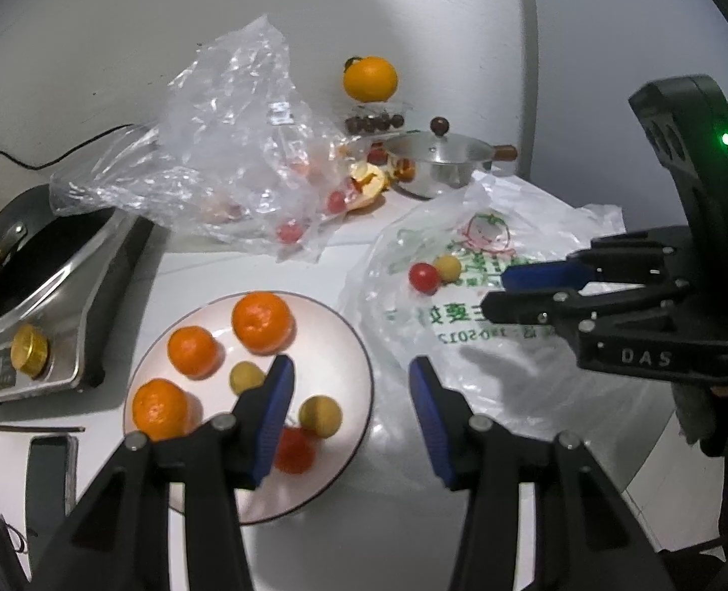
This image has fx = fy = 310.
| more remote of the point at (322, 287) and the point at (314, 456) | The point at (322, 287). |
| lens-to-point at (577, 146) distance | 444mm. |
| the point at (325, 550) depth value | 125mm. |
| distant one of the point at (253, 514), the point at (251, 399) | The point at (253, 514). |
| the point at (527, 267) camera distance | 162mm. |
